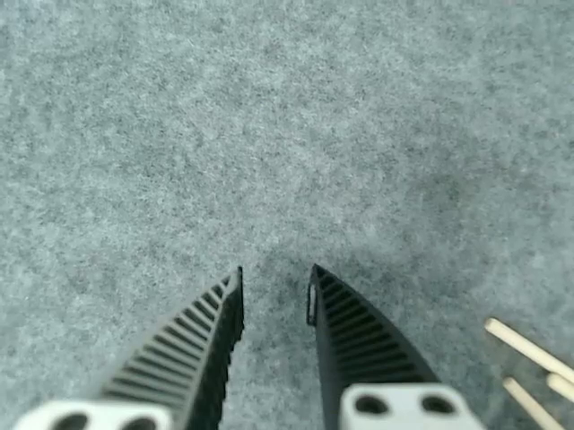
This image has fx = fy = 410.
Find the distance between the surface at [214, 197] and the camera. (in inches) 5.9 inches
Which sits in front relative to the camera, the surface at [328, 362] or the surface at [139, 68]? the surface at [328, 362]
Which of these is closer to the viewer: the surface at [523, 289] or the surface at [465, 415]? the surface at [465, 415]
